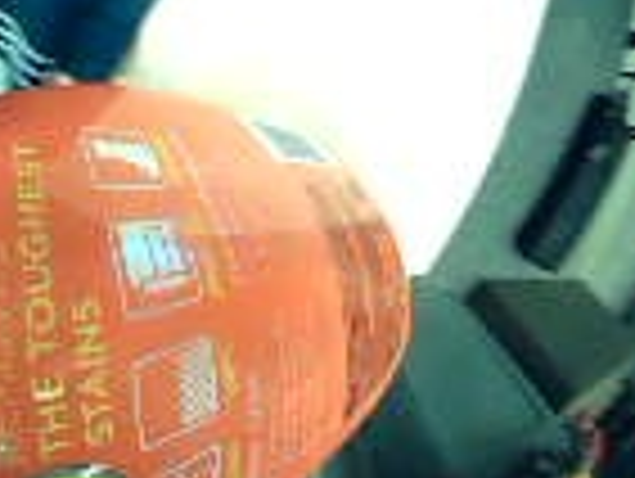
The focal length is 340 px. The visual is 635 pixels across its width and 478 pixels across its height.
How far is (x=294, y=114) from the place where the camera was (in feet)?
0.569

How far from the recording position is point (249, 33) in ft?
0.466

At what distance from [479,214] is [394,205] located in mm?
79

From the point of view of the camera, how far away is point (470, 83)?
0.617 feet

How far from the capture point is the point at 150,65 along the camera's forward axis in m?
0.138

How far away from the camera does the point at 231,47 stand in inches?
5.67

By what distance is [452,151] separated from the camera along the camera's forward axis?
20.9 cm

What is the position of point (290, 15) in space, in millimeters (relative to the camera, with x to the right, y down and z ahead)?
(-8, -106, 142)

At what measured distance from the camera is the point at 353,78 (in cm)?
16.9

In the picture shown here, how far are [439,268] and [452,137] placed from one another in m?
0.107

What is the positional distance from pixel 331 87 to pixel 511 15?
0.413 feet

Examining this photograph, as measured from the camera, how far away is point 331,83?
0.168 meters

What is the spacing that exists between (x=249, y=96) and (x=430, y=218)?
14.5 cm

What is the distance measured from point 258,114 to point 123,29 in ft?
0.270

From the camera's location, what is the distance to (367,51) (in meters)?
0.163

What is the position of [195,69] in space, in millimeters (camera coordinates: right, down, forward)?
(-58, -82, 146)

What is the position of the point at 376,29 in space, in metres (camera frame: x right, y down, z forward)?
(0.036, -0.103, 0.157)

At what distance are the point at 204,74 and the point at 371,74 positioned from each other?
8.9cm
